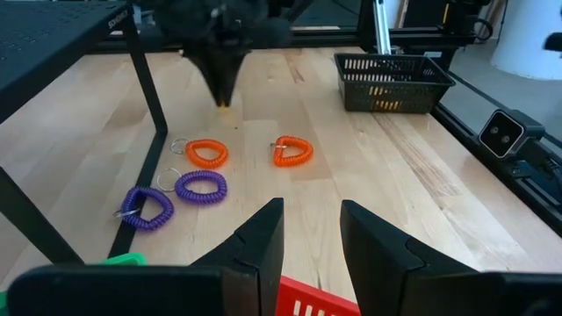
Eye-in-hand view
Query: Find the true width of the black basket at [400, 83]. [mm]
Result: It's about 152 mm across.
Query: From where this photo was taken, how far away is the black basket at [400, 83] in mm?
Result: It's about 387 mm away.
